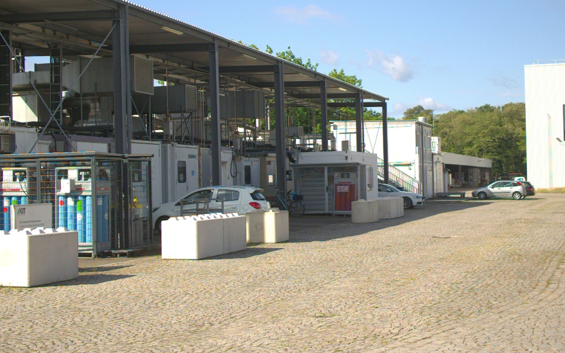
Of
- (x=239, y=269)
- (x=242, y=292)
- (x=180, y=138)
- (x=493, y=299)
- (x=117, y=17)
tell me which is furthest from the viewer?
(x=180, y=138)

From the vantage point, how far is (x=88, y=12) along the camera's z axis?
3041 cm

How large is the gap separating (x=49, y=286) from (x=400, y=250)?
1064 centimetres

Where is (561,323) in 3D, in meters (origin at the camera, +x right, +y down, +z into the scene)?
(3.07, 1.60, 11.30)

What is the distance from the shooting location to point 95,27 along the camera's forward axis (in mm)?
35597

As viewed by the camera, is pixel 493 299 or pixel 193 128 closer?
pixel 493 299

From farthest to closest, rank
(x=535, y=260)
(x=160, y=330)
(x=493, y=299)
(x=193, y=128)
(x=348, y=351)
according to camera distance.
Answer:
(x=193, y=128) → (x=535, y=260) → (x=493, y=299) → (x=160, y=330) → (x=348, y=351)

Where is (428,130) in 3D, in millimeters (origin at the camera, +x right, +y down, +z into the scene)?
(10622, -3330, 74801)

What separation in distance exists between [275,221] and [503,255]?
22.2 ft

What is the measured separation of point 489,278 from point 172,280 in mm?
5235

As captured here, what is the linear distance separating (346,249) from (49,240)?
977cm

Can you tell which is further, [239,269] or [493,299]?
[239,269]

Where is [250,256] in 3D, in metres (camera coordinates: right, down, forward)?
(-0.68, 1.72, 22.19)

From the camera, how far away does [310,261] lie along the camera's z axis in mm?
20920

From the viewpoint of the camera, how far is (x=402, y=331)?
11.2m

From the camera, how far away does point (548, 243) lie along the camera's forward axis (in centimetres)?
2579

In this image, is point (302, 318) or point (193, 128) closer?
point (302, 318)

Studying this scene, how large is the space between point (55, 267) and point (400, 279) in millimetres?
5702

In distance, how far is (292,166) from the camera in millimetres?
44945

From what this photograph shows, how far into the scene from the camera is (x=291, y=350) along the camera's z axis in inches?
394

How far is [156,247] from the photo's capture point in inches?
978

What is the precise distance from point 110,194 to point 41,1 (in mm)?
9934

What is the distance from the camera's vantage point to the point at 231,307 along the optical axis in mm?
13721
